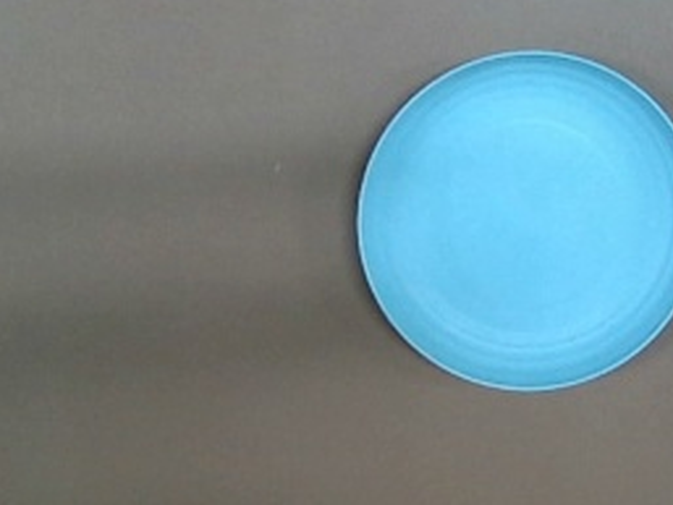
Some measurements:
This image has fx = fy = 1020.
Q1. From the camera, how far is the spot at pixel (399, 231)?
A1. ~60.2cm

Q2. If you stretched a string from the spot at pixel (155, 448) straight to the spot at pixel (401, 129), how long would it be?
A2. ~24.9cm

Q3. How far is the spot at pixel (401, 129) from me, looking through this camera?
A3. ~58.8cm

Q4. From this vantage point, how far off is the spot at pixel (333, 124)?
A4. ~60.0cm

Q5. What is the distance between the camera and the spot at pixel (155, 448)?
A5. ~65.7cm

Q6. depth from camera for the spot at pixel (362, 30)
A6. ~58.7cm

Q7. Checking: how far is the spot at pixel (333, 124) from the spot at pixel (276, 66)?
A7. ~4.7cm

